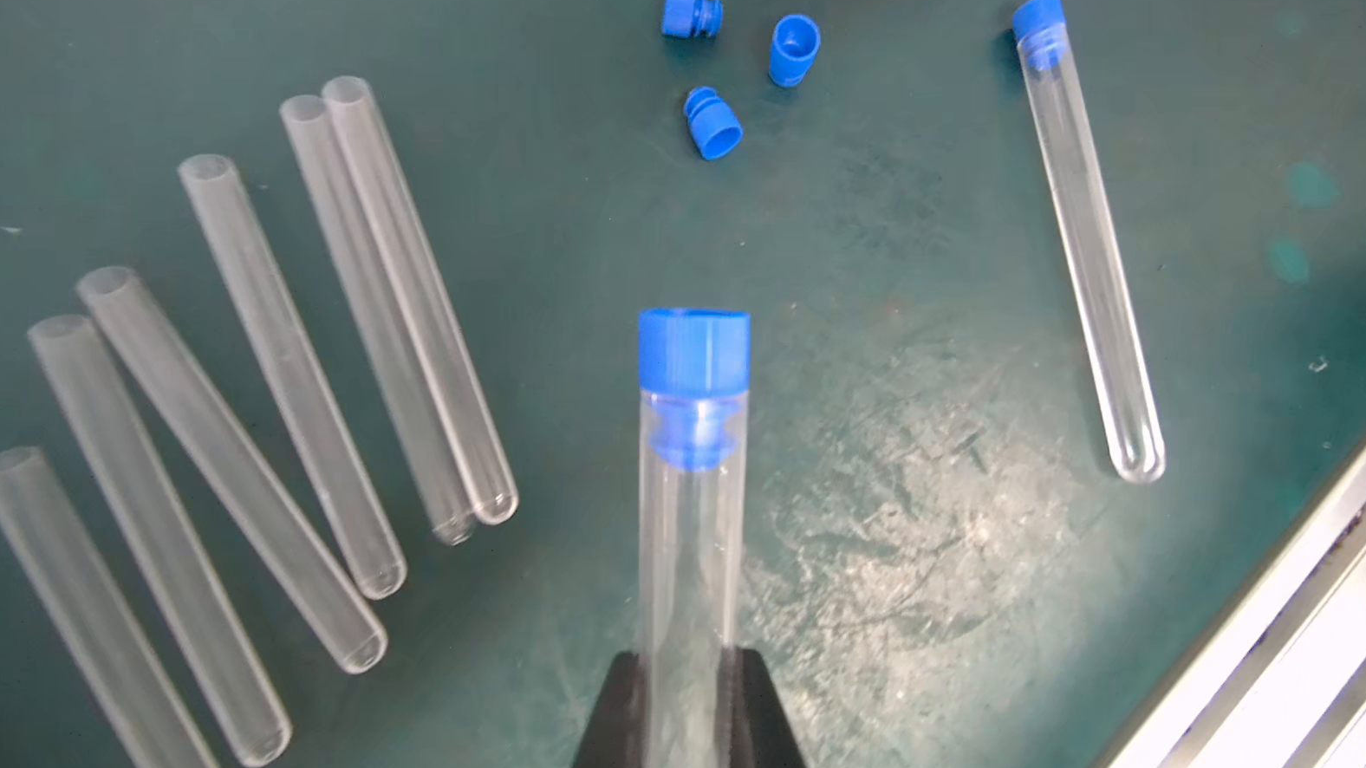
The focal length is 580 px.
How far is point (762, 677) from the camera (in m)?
0.08
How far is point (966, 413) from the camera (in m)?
0.20
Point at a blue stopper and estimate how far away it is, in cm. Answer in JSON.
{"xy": [793, 51], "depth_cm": 20.3}
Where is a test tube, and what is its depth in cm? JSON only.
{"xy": [1042, 26], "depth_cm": 20.4}
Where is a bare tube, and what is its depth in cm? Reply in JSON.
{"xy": [77, 362], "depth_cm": 19.4}
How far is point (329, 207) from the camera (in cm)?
20.1
